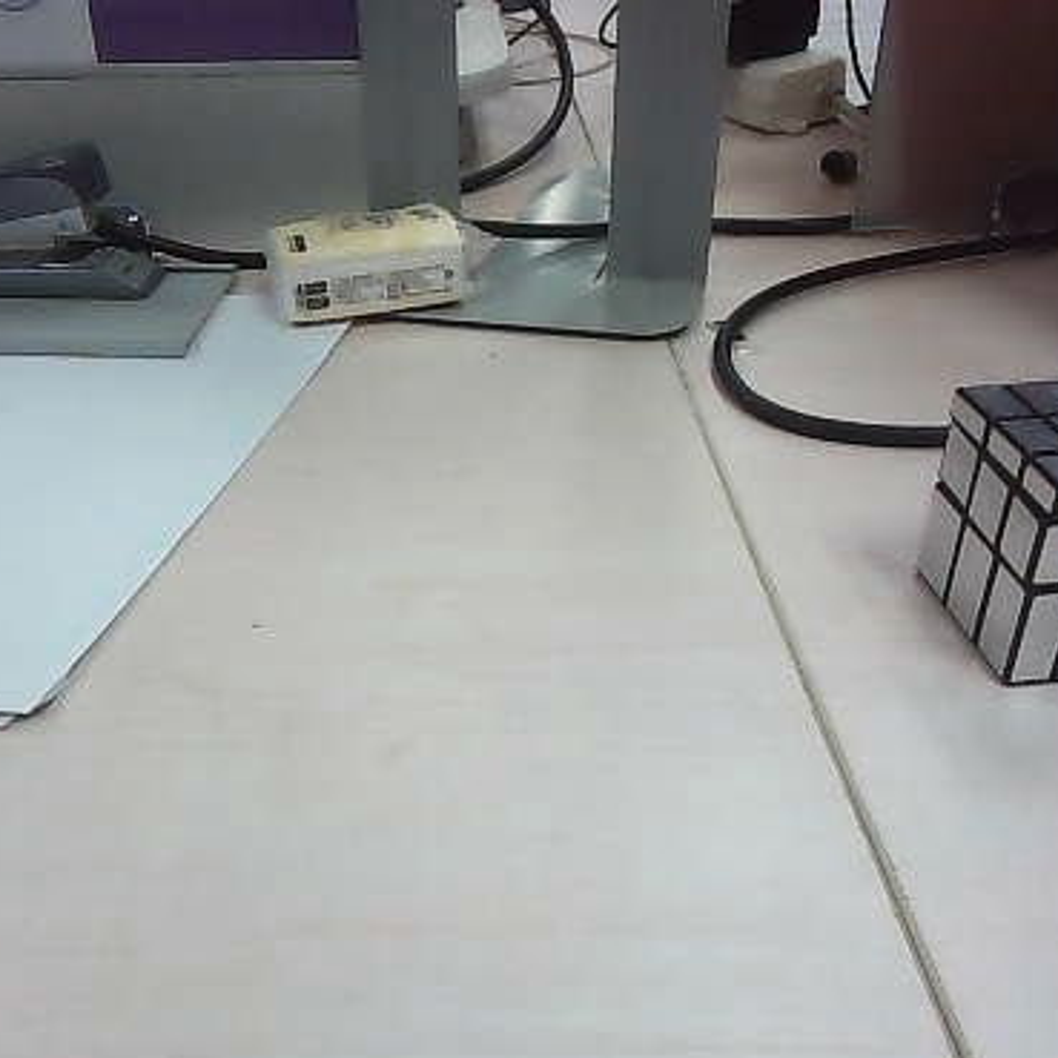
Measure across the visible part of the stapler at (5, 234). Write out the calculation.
True span ~ 5.4 cm
Edges: (4, 297), (7, 165)
Span in pixels = sqrt((7 - 4)**2 + (297 - 165)**2) = 132 px
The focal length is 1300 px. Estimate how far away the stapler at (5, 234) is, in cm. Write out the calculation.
Distance = focal length * true span / span in pixels = 1300 * 5.4 / 132 = 53.2 cm
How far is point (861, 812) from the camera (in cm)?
29.9
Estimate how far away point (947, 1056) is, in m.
0.244
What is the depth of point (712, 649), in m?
0.351
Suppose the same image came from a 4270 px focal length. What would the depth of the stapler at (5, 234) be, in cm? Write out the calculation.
Distance = focal length * true span / span in pixels = 4270 * 5.4 / 132 = 174.7 cm
